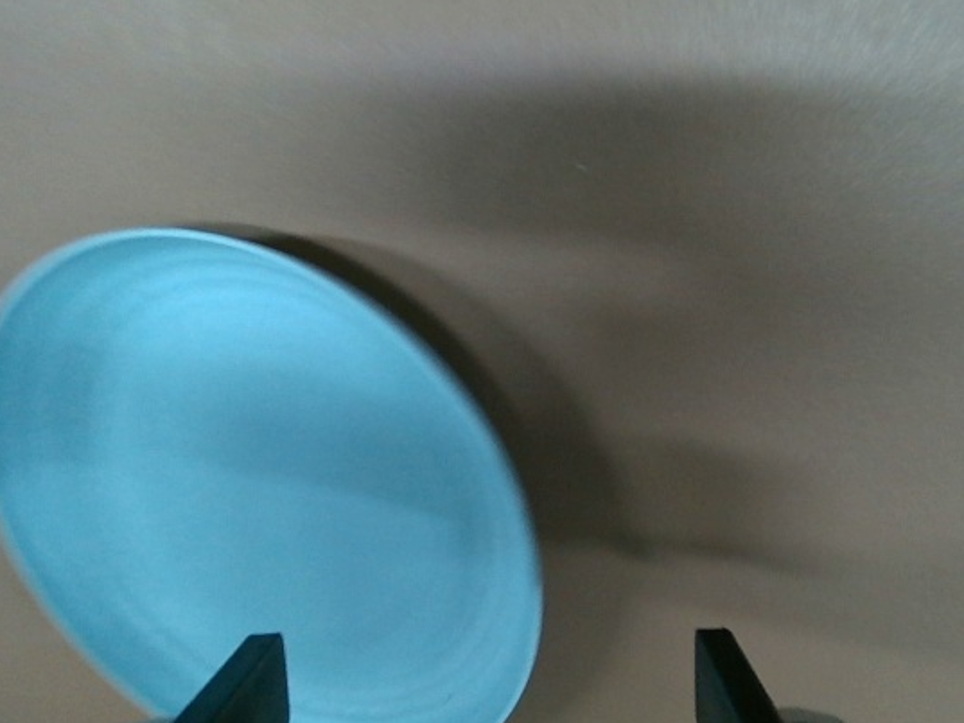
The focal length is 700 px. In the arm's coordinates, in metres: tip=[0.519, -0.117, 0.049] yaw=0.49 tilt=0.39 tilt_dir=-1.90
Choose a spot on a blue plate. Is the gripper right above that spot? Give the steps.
Blue plate: at (250, 512)
Going straight down, the gripper lands at: (556, 510)
Offset right in the image ≈ -0.110 m
Offset up in the image ≈ -0.014 m
Image right, in the arm's axes = (cos(yaw), sin(yaw)) = (cos(0.49), sin(0.49)) = (0.882, 0.471)
Image up, in the arm's axes = (-sin(yaw), cos(yaw)) = (-0.471, 0.882)
Move = offset right * image right + offset up * image up = -0.110 * (0.882, 0.471) + (-0.014) * (-0.471, 0.882) = (-0.090, -0.064) m
Target = tip + move = (0.519, -0.117) + (-0.090, -0.064) = (0.429, -0.181) m
Length of the move = sqrt((-0.090)^2 + (-0.064)^2) = 0.110 m
Lined up (within 0.02 m)? 0.110 >= 0.02, so no
